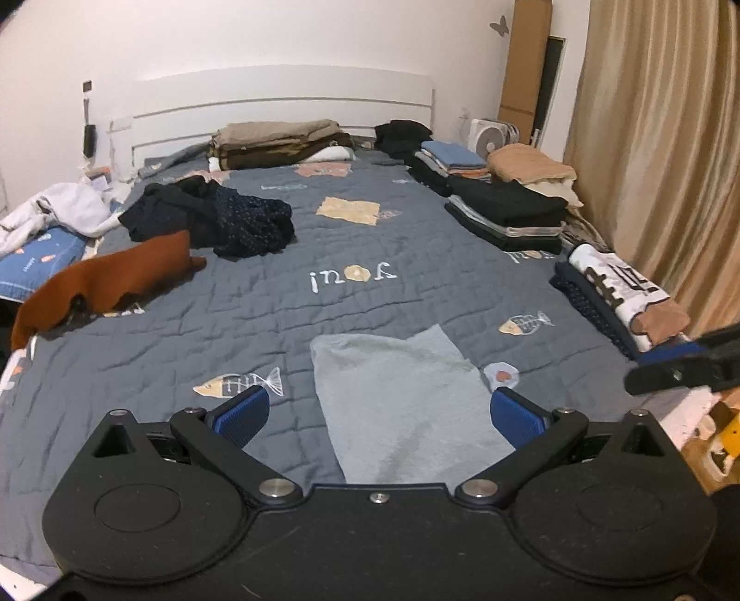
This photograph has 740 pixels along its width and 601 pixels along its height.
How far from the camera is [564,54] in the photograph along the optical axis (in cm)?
142.0

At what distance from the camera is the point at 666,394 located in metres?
0.50

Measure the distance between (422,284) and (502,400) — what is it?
648 millimetres

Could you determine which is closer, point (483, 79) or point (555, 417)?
point (555, 417)

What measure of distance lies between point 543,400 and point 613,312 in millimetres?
321

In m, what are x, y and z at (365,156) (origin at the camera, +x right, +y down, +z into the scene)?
(-0.075, -0.786, 1.703)

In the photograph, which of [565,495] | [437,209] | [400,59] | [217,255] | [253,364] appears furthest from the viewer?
[400,59]

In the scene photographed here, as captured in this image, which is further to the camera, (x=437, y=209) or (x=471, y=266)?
(x=437, y=209)

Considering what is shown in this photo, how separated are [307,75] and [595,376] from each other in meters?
1.84

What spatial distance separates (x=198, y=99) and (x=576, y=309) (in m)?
1.88

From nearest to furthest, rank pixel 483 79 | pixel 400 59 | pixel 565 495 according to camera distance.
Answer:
pixel 565 495 < pixel 400 59 < pixel 483 79

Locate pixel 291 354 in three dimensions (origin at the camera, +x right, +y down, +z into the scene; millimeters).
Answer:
(-145, 80, 549)

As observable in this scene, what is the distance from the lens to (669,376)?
144mm

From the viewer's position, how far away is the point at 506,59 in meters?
1.82

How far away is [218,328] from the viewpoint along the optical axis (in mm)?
572

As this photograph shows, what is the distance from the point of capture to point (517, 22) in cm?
151.5

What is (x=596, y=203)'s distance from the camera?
1.50 meters

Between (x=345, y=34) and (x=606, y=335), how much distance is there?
6.166ft

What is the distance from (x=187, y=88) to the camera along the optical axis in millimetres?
1320

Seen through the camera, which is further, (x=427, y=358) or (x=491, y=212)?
(x=491, y=212)

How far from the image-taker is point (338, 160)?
1.56 meters

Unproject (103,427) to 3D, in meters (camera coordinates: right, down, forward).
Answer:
(-0.076, 0.034, 0.068)

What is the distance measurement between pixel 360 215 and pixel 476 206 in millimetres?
362
